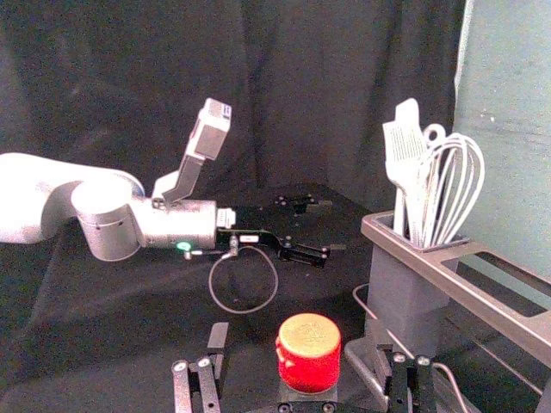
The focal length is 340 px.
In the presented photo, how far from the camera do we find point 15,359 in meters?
0.356

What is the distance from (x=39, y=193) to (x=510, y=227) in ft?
2.884

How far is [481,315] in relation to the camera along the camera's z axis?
7.70 inches

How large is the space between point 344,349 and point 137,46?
663 millimetres

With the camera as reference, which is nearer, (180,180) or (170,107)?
(180,180)

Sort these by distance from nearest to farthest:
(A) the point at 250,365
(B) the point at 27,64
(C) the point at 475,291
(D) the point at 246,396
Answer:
(C) the point at 475,291, (D) the point at 246,396, (A) the point at 250,365, (B) the point at 27,64

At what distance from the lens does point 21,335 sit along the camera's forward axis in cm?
38.6

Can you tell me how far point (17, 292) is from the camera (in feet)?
1.495

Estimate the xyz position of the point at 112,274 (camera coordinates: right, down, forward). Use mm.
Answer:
(-236, 98, 489)

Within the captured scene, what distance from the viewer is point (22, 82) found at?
0.651 meters

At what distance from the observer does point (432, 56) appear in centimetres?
78.2

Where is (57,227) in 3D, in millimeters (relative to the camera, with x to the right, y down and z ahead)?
(-241, 23, 372)

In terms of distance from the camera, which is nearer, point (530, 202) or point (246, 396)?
point (246, 396)

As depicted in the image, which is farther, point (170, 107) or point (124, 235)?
point (170, 107)

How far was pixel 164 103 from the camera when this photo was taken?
0.725 m

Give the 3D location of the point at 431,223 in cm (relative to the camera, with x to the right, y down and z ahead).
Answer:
(12.0, 1.2, 25.8)

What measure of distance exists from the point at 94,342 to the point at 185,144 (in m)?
0.490

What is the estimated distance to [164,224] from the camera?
0.359 metres

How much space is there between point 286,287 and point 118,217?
9.28 inches

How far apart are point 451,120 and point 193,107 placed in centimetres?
61.9

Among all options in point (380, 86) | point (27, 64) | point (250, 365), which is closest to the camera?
point (250, 365)

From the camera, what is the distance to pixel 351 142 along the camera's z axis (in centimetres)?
86.2

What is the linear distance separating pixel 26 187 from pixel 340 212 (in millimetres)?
554
